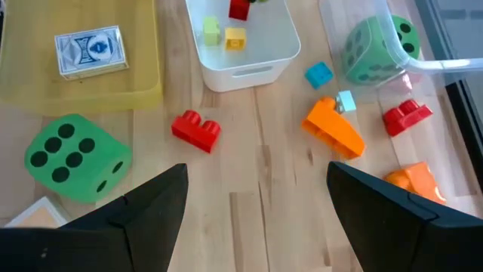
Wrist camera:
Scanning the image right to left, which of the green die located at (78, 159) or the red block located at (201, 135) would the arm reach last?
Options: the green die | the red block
the green die
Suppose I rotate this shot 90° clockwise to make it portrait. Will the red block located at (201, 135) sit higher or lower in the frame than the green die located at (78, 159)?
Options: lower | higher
lower
